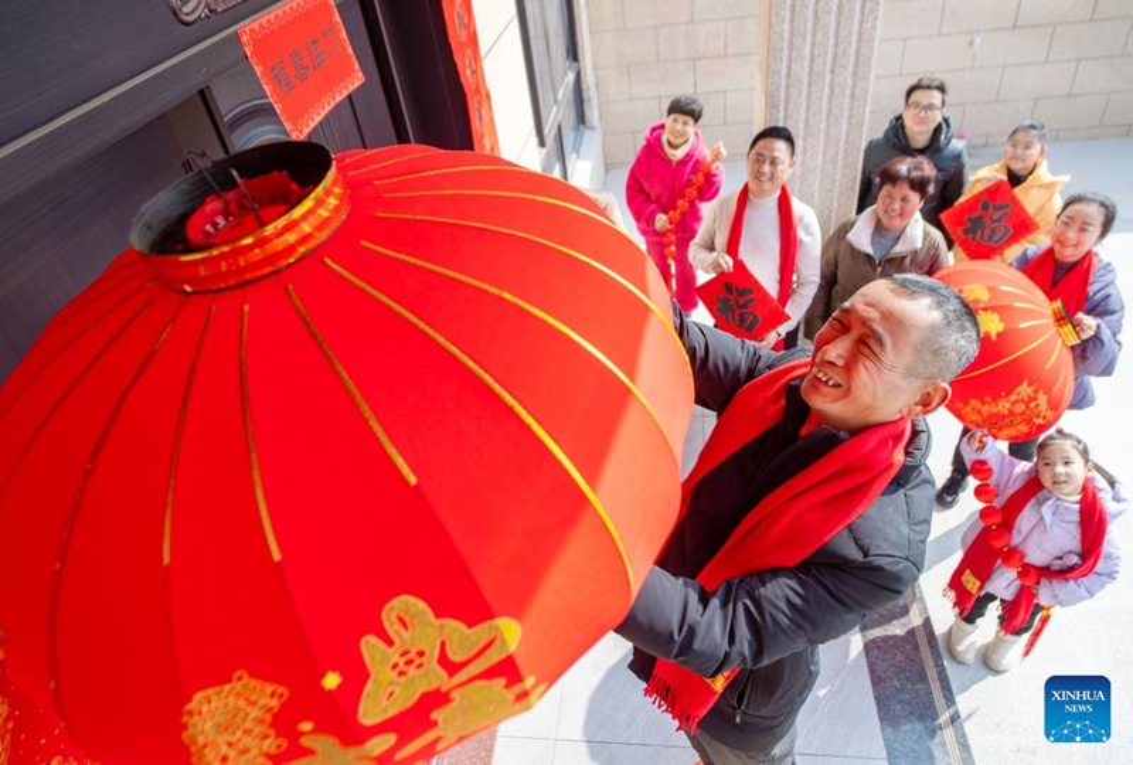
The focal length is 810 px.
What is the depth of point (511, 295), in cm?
86.6
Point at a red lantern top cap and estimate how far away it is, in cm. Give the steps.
Pixel: (249, 247)
Edges: (142, 252), (340, 182)
Span in the image = sqrt((340 - 142)^2 + (252 - 182)^2) = 210 px
Real span ≈ 23.2 cm
Distance = focal length * real span / span in the image = 810 * 23.2 / 210 = 89.5 cm
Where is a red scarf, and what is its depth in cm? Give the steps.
Pixel: (776, 514)
Edges: (666, 710), (807, 361)
Span in the image = sqrt((807 - 666)^2 + (710 - 361)^2) = 376 px
Real span ≈ 68.8 cm
Distance = focal length * real span / span in the image = 810 * 68.8 / 376 = 148.2 cm
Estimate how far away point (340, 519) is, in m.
0.780
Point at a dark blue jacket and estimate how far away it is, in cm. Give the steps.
Pixel: (771, 597)
Edges: (737, 745), (809, 350)
Span in the image = sqrt((809 - 737)^2 + (745 - 350)^2) = 402 px
Real span ≈ 71.6 cm
Distance = focal length * real span / span in the image = 810 * 71.6 / 402 = 144.3 cm
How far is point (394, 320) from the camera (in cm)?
83.3
